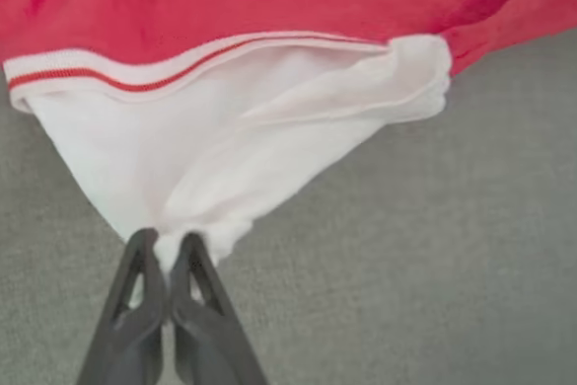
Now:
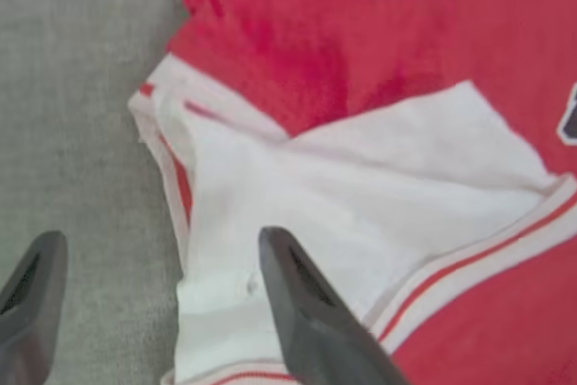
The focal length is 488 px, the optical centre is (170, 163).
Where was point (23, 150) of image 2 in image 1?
out of view
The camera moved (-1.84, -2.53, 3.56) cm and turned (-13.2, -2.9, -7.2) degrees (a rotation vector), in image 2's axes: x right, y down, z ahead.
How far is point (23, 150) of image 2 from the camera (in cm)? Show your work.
Match in image 1: out of view, so can't triangulate
Depth ~ 13.9 cm
